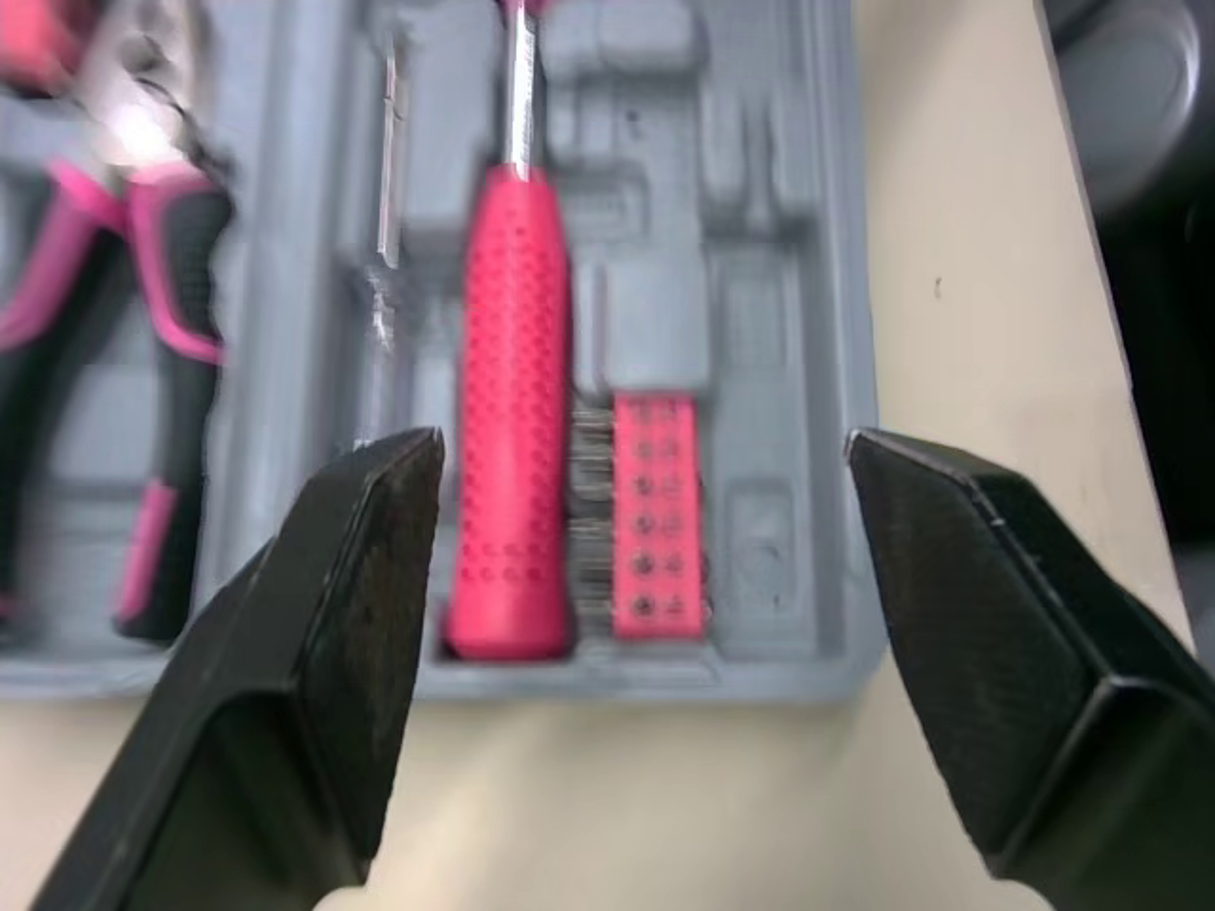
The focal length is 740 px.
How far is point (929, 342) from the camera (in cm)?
16.9
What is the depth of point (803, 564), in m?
0.152
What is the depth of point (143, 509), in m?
0.147
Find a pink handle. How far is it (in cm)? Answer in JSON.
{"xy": [507, 615], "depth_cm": 13.8}
